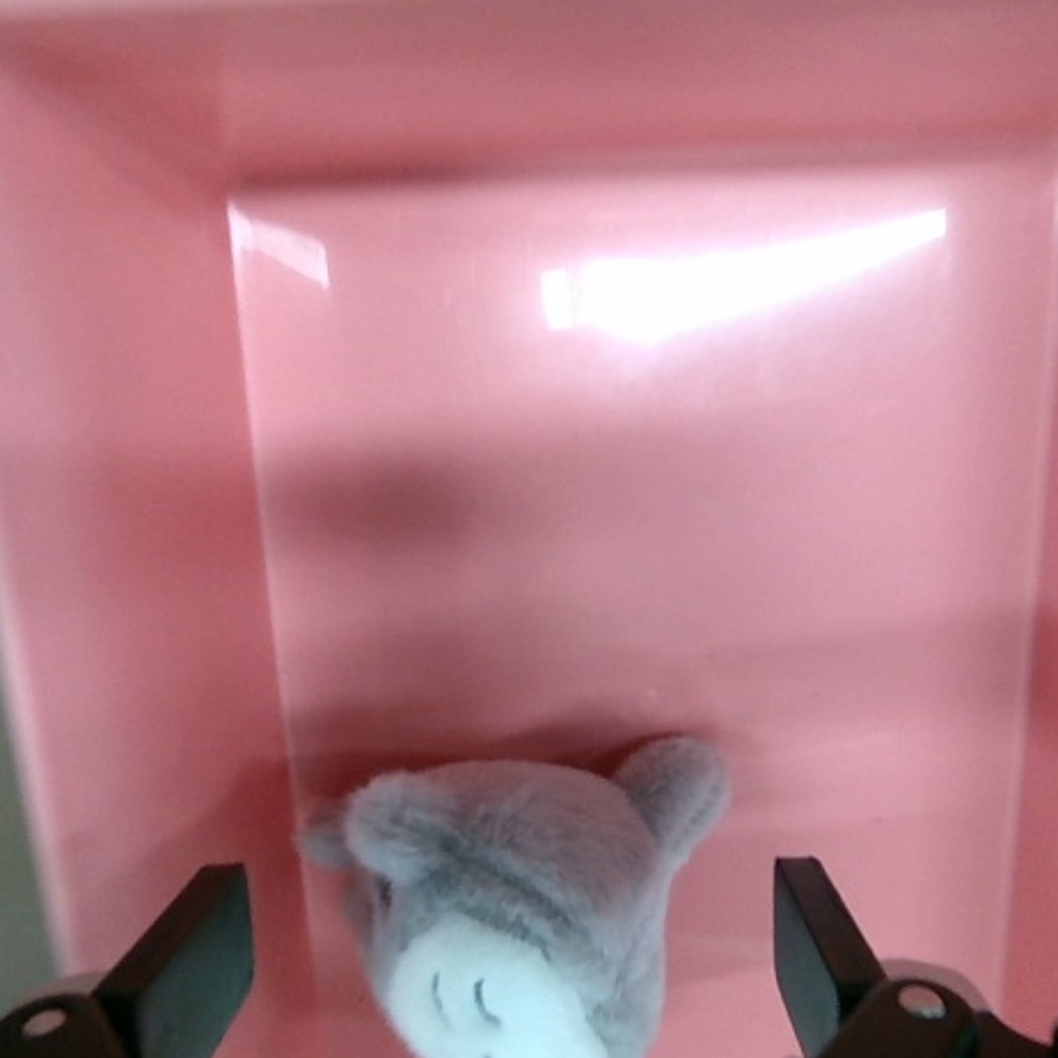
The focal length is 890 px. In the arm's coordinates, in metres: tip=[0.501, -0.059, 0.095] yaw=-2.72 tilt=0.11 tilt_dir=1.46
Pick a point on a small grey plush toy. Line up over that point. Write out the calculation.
Small grey plush toy: at (507, 905)
Where the gripper would land: (549, 683)
Offset right in the picture: about -0.005 m
Offset up in the picture: about -0.029 m
Picture right, in the arm's axes = (cos(yaw), sin(yaw)) = (cos(-2.72), sin(-2.72)) = (-0.912, -0.409)
Picture up, in the arm's axes = (-sin(yaw), cos(yaw)) = (0.409, -0.912)
Move = offset right * picture right + offset up * picture up = -0.005 * (-0.912, -0.409) + (-0.029) * (0.409, -0.912) = (-0.007, 0.028) m
Goal = tip + move = (0.501, -0.059) + (-0.007, 0.028) = (0.494, -0.031) m
Length of the move = sqrt((-0.007)^2 + 0.028^2) = 0.029 m
Lined up before moving (within 0.02 m)? 0.029 >= 0.02, so no
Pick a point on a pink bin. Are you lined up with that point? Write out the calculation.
Pink bin: at (543, 379)
Where the gripper would land: (549, 683)
Offset right in the picture: about 0.000 m
Offset up in the picture: about 0.088 m
Picture right, in the arm's axes = (cos(yaw), sin(yaw)) = (cos(-2.72), sin(-2.72)) = (-0.912, -0.409)
Picture up, in the arm's axes = (-sin(yaw), cos(yaw)) = (0.409, -0.912)
Move = offset right * picture right + offset up * picture up = 0.000 * (-0.912, -0.409) + 0.088 * (0.409, -0.912) = (0.036, -0.080) m
Goal = tip + move = (0.501, -0.059) + (0.036, -0.080) = (0.537, -0.139) m
Length of the move = sqrt(0.036^2 + (-0.080)^2) = 0.088 m
Lined up (within 0.02 m)? 0.088 >= 0.02, so no
